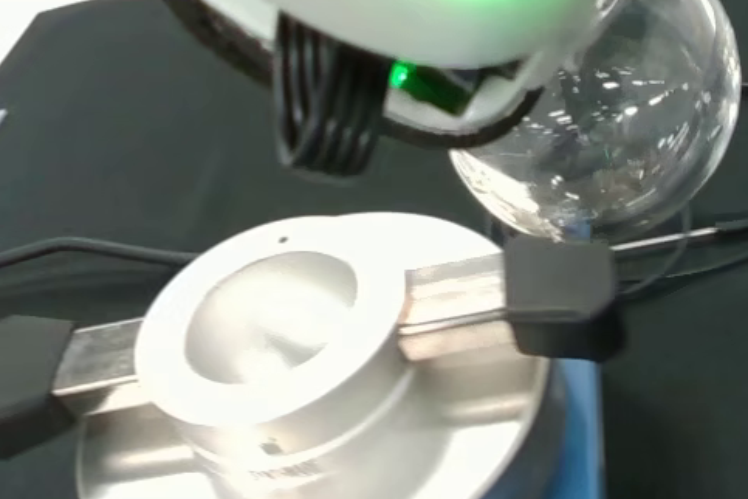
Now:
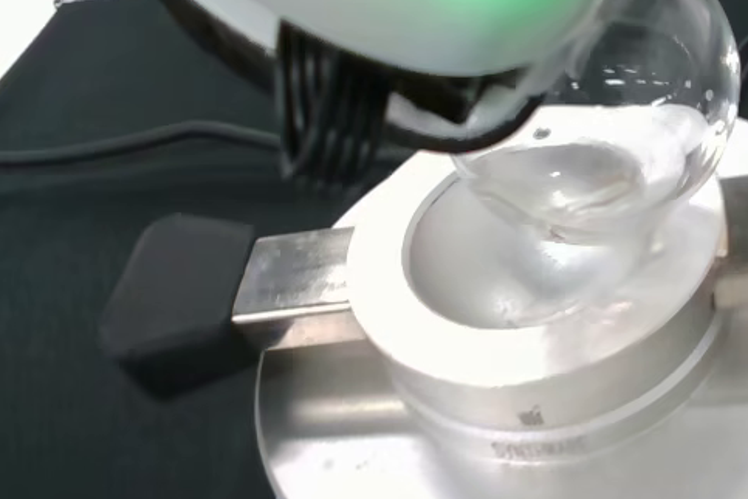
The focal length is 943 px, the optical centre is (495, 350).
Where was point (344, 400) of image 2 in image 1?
[145, 451]
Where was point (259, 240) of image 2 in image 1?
[76, 332]
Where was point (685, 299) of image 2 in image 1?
[377, 354]
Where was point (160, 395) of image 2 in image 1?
out of view
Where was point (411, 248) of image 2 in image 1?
[188, 331]
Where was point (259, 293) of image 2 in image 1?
[74, 371]
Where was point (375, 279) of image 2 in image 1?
[159, 355]
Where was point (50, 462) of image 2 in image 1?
out of view
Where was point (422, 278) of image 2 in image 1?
[195, 353]
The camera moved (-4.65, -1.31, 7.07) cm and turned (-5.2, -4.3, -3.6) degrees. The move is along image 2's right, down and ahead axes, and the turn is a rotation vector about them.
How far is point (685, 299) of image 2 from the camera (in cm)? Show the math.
Match in image 1: (377, 354)
Lens distortion: small
With the camera's turn undone = (377, 354) rotated by (5.2, 4.3, 3.6) degrees = (451, 263)
Parallax in x = 451 - 685 = -234 px
Pixels from centre = 451 - 495 = -44 px
Depth = (focal length × move right - pixels from centre × move ahead) / parallax = (943 × (-4.65) - (-44) × 7.07) / (-234) = (-4384.95 - (-311.08)) / (-234) = -4073.87 / (-234) = 17.4 cm
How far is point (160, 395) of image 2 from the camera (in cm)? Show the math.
Match in image 1: out of view, so can't triangulate
Depth ≈ 21.5 cm
